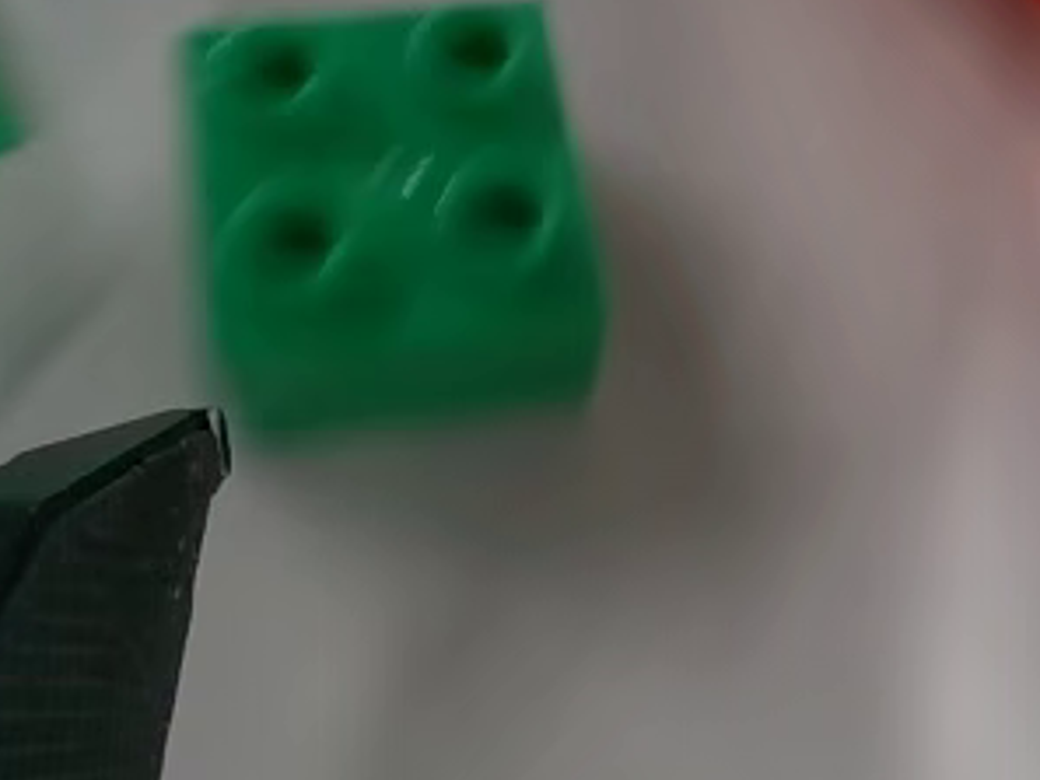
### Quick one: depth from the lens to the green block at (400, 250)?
Approx. 11.8 cm.

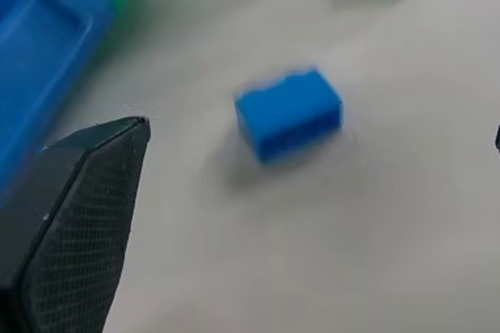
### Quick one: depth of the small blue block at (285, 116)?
Approx. 17.3 cm.

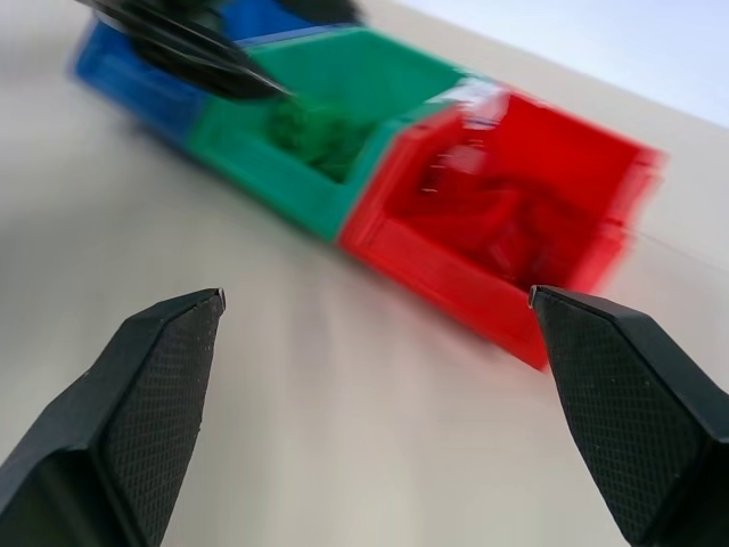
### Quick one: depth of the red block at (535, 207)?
Approx. 30.5 cm.

